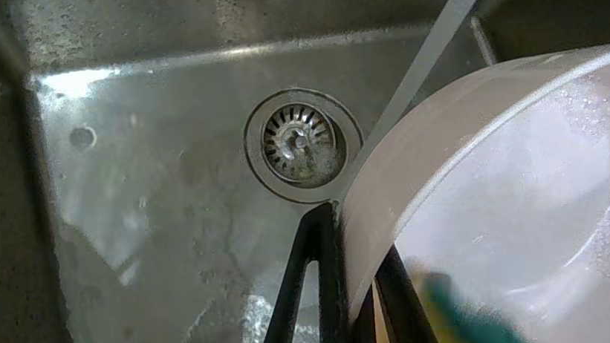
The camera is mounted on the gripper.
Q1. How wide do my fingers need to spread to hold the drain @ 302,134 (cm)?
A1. That'd be about 9.9 centimetres.

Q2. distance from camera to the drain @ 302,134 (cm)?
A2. That's 45.9 centimetres.

